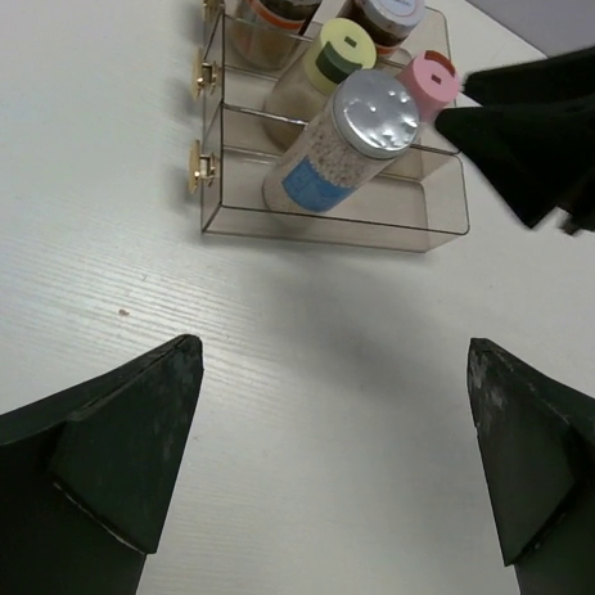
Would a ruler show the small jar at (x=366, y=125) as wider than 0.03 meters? Yes.
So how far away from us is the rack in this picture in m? 0.506 meters.
